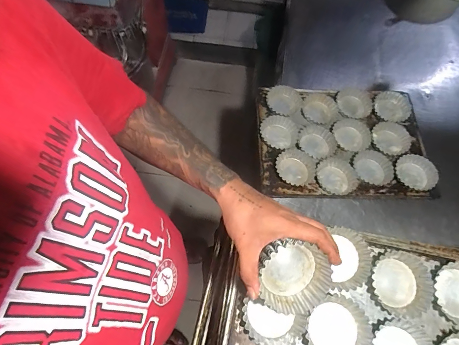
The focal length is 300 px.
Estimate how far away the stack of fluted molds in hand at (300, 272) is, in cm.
40.5
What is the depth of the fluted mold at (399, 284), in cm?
49.4
